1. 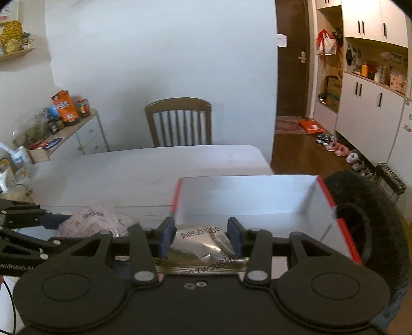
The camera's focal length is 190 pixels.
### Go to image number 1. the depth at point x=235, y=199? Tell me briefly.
38.8 cm, roughly.

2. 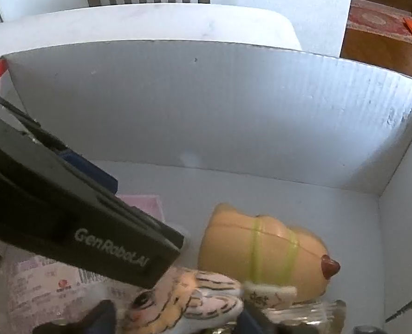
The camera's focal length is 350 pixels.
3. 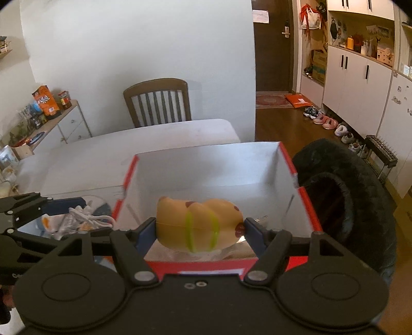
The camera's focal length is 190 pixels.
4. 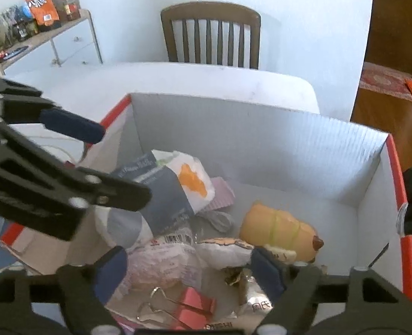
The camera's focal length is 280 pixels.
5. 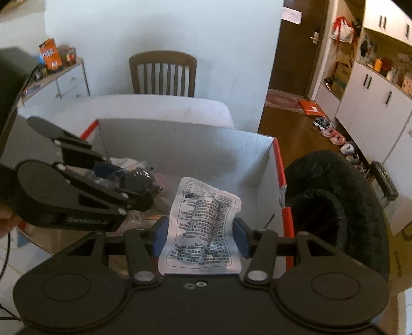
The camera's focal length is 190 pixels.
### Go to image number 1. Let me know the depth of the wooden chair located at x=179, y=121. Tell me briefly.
That's 129.3 cm.

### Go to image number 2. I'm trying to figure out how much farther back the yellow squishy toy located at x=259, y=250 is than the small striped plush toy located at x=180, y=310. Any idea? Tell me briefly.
Something like 5.0 cm.

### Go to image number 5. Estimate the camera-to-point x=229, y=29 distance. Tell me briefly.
86.4 cm or so.

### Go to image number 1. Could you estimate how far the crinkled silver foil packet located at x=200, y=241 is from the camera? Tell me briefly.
The depth is 12.3 cm.

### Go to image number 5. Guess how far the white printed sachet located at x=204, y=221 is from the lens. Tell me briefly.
About 14.2 cm.

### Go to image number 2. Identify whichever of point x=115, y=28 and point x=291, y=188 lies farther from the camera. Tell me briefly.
Looks like point x=115, y=28.

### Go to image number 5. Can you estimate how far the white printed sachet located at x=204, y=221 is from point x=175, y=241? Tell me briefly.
About 2.6 cm apart.

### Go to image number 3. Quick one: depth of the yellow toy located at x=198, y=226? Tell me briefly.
11.9 cm or so.

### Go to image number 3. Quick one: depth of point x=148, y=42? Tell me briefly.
Its depth is about 94.8 cm.

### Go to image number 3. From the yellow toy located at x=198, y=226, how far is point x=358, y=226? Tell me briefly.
Best guess: 39.4 cm.

